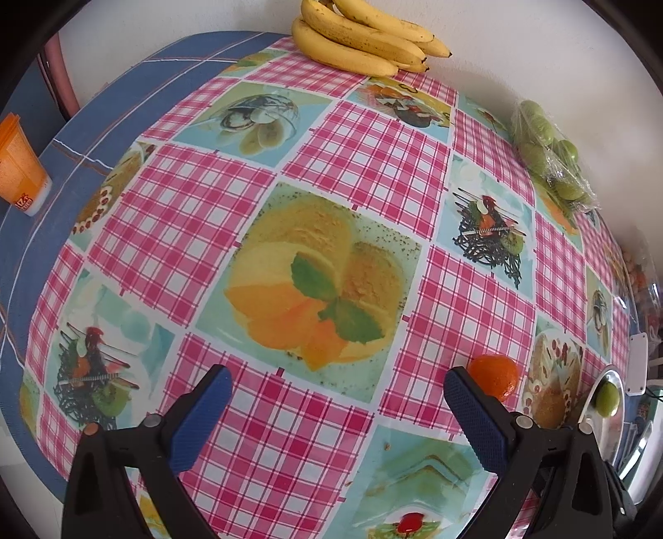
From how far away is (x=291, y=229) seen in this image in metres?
0.159

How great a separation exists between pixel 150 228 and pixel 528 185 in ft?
1.279

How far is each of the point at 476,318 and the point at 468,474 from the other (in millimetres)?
119

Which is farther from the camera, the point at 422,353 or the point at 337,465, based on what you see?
the point at 422,353

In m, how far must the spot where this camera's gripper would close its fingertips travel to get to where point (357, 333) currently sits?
0.025

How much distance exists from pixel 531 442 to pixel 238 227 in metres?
0.184

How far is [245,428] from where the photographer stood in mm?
122

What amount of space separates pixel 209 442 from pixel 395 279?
15.3cm

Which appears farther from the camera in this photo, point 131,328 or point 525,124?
point 525,124

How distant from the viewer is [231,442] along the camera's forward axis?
0.118 meters

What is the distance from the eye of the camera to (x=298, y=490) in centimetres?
11.5

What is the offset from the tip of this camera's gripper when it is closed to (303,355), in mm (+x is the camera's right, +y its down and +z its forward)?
(-18, 1, 9)

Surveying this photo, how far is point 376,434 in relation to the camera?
133mm

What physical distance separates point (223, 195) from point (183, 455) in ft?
0.523

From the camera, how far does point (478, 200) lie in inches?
7.80

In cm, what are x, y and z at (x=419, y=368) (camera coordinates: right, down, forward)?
(5.3, 4.8, 14.9)

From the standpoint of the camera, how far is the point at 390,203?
0.582 feet

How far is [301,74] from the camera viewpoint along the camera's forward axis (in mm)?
215

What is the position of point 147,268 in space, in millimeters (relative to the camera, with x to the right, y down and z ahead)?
(-125, -16, 135)

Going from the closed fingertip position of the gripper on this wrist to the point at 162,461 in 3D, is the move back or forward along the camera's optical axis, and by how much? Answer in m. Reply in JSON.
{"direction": "back", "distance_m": 0.085}

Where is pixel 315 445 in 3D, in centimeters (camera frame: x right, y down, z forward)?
(-1.2, 8.7, 12.6)

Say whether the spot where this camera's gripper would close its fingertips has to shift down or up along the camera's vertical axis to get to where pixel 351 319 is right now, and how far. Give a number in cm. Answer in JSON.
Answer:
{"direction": "up", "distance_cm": 1.9}

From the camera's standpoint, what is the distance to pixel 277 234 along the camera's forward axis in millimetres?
156

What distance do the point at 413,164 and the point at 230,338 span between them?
0.196m
